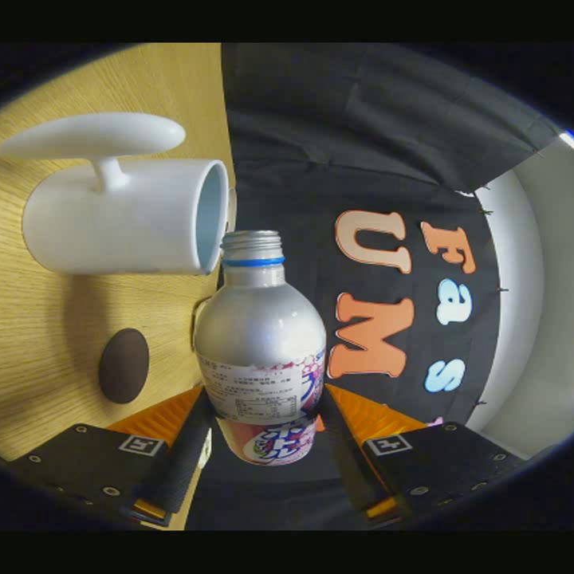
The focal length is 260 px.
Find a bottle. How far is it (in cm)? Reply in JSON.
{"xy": [261, 350], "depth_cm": 9.9}
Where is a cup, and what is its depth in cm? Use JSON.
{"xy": [124, 228], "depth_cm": 8.8}
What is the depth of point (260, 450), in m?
0.12
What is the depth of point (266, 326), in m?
0.10
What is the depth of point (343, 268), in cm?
82.2
